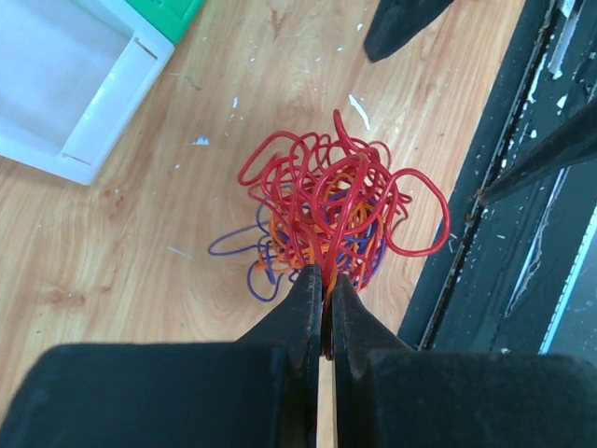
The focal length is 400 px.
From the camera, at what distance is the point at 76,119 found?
1.059 feet

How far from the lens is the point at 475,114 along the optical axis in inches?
14.43

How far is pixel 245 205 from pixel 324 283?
0.749 ft

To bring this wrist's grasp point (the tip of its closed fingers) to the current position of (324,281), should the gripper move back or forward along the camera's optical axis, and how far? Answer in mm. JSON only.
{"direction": "back", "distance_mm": 19}

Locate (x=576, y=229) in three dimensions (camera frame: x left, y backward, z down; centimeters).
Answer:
(-28.5, -38.9, 0.5)

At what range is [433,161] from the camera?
366 mm

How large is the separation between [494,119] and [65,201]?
0.384 m

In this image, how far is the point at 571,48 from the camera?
0.373 m

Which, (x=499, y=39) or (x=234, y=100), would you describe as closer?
(x=234, y=100)

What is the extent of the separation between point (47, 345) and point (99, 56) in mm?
234

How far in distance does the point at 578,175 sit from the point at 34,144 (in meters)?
0.469

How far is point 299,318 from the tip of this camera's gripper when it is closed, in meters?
0.055

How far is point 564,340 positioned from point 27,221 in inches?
20.16

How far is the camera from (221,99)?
1.104 ft

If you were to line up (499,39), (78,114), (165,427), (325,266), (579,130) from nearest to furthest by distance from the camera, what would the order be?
(165,427) < (579,130) < (325,266) < (78,114) < (499,39)

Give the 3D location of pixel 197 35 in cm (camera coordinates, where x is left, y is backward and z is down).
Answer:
(8.0, -32.9, -15.0)

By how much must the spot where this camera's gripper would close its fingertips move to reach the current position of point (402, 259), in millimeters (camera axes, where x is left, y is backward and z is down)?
(-87, -222, 14)

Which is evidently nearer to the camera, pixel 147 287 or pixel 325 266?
pixel 325 266

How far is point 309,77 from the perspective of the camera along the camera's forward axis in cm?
34.4

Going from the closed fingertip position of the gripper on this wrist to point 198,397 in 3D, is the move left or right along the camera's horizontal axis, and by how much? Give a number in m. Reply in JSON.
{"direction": "left", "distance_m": 0.019}

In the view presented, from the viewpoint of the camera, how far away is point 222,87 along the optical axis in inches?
13.22

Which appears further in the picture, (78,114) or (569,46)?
(569,46)

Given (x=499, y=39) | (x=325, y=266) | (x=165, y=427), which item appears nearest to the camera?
(x=165, y=427)

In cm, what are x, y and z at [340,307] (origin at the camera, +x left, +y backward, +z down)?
(-1.1, -10.3, 2.2)

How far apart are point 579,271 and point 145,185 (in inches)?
16.83

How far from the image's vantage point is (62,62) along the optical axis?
31.8 cm

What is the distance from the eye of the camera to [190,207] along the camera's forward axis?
0.342 metres
